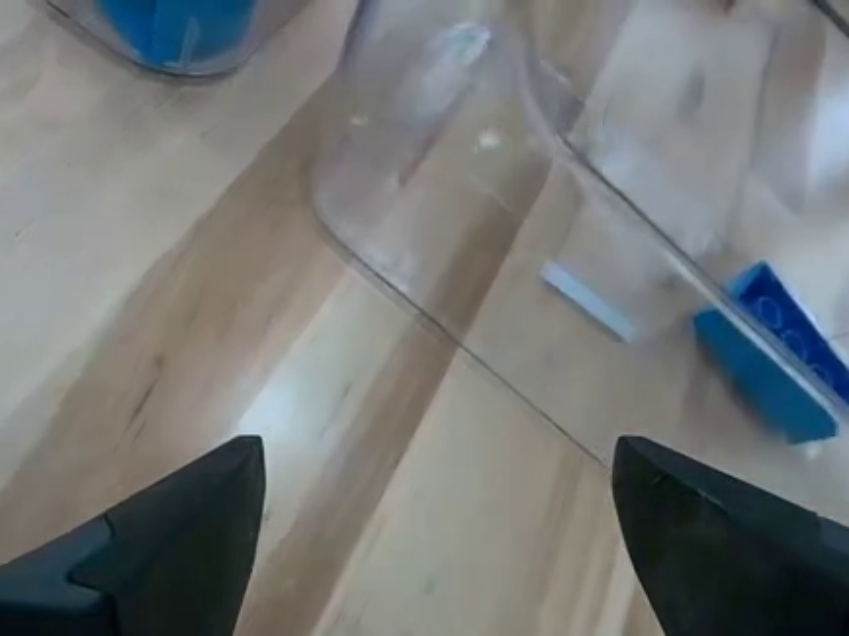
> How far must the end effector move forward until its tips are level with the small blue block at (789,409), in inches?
Approx. 5.3 inches
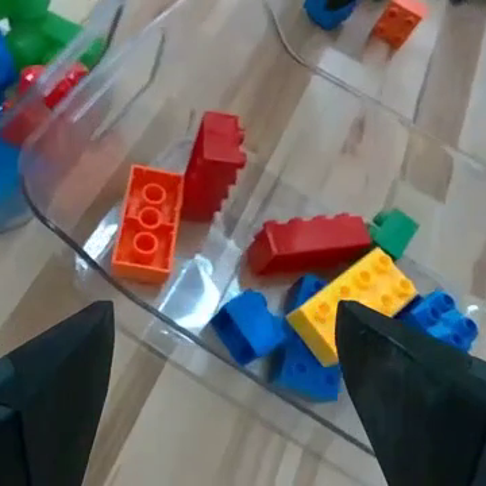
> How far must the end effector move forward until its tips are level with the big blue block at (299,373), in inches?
Approx. 3.8 inches
